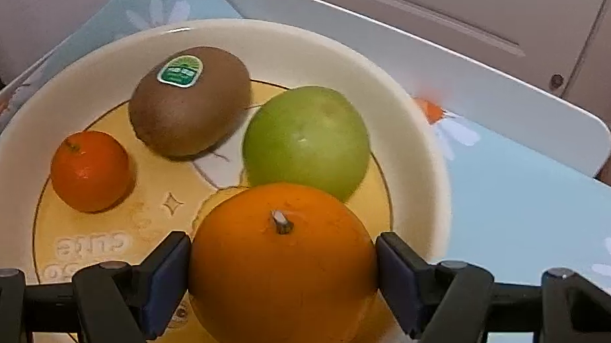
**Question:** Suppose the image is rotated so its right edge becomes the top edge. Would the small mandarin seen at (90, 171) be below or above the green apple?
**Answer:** below

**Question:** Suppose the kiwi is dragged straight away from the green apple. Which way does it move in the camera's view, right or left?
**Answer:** left

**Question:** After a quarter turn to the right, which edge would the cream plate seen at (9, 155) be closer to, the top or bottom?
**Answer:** top

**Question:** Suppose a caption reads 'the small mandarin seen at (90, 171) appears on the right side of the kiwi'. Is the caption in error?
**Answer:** yes

